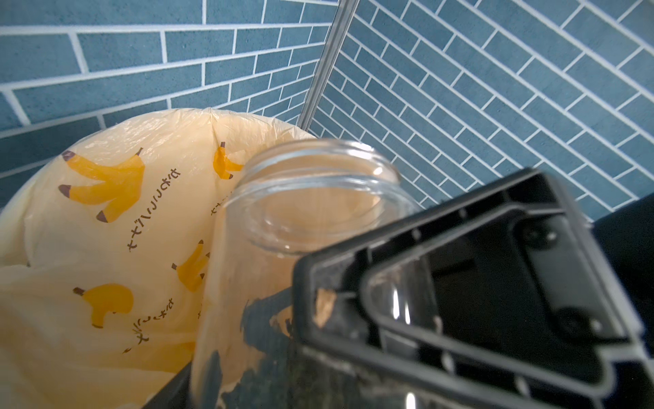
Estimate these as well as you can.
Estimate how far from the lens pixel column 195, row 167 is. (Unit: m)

about 0.205 m

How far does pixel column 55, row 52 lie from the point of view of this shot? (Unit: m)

about 0.212 m

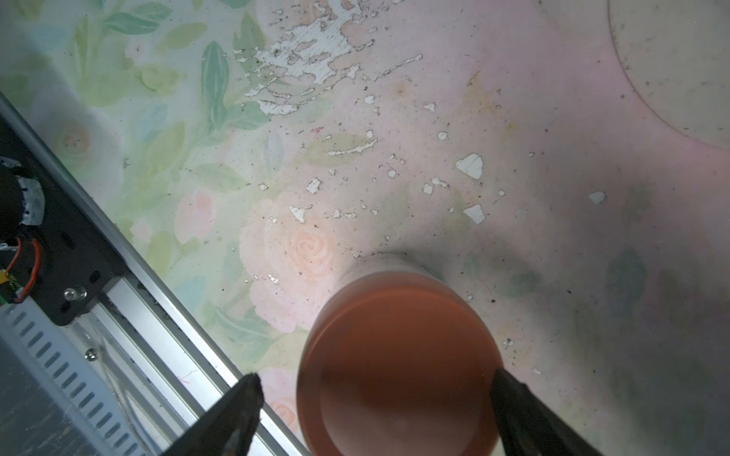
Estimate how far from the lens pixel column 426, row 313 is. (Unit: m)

about 0.092 m

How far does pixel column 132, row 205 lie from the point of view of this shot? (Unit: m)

about 0.216 m

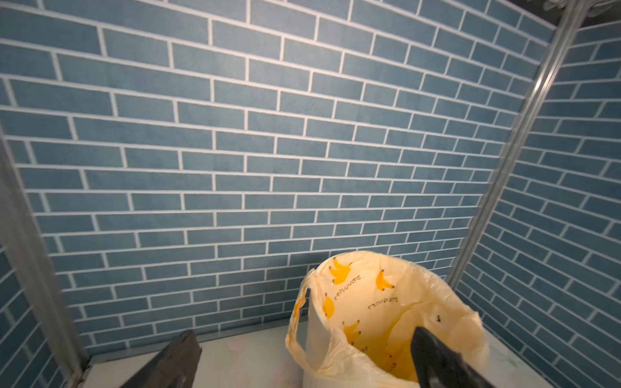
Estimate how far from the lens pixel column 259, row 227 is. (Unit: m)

about 0.548 m

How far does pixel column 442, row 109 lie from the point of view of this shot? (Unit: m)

about 0.598 m

